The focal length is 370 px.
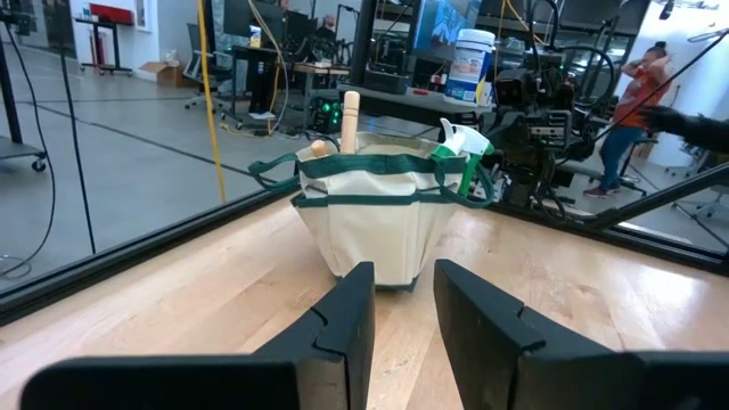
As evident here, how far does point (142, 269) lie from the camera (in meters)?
0.370

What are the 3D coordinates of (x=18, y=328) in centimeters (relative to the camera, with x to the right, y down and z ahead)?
(-26.7, 9.2, 28.0)

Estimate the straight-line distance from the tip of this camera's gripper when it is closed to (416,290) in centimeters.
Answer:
32.2

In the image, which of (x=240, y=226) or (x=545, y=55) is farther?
(x=545, y=55)

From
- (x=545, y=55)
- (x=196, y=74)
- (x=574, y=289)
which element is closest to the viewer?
(x=574, y=289)

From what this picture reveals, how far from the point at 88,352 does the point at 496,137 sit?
0.531 metres

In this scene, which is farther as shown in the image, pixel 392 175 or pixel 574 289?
pixel 574 289

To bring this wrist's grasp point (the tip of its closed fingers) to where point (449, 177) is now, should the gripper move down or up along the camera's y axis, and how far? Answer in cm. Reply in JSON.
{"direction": "up", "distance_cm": 5.3}

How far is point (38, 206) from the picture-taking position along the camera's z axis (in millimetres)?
2036

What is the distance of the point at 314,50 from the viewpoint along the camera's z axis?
185.18 inches

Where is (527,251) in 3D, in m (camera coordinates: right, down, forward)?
(0.248, 0.066, 0.569)

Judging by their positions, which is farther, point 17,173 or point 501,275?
point 17,173

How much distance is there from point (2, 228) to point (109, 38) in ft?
17.136

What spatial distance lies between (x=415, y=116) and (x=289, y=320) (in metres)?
0.847

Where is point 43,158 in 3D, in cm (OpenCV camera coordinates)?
(-222.6, -34.1, 250.7)

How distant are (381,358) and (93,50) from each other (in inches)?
287.35

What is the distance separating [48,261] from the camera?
63.96 inches

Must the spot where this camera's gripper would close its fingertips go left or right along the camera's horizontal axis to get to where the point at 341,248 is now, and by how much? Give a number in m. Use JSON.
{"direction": "left", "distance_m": 0.037}

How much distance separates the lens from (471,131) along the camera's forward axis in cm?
43.5

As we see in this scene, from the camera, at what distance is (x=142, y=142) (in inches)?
129.88

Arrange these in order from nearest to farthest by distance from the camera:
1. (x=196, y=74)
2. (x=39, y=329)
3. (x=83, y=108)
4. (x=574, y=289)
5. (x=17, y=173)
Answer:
1. (x=39, y=329)
2. (x=574, y=289)
3. (x=17, y=173)
4. (x=83, y=108)
5. (x=196, y=74)

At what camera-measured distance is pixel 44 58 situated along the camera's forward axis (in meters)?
5.198

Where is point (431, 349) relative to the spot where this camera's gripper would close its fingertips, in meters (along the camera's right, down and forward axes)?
(0.048, 0.110, 0.227)

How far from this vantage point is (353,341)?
6.4 centimetres

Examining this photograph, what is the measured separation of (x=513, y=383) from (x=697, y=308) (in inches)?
23.91

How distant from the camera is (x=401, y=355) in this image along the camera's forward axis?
0.322m

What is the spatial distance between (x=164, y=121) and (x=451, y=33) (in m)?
3.851
